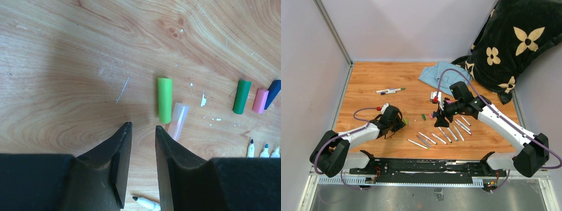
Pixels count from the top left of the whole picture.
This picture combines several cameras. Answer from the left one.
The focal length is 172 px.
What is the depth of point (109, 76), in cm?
12.8
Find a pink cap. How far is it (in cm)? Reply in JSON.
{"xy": [260, 101], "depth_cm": 21.9}
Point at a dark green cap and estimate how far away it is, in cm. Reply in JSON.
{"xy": [242, 97], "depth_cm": 19.9}
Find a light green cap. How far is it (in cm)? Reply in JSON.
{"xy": [164, 100], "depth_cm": 14.8}
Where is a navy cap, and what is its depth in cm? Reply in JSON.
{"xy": [273, 93], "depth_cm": 22.7}
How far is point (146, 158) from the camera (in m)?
0.176
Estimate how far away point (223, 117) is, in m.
0.211
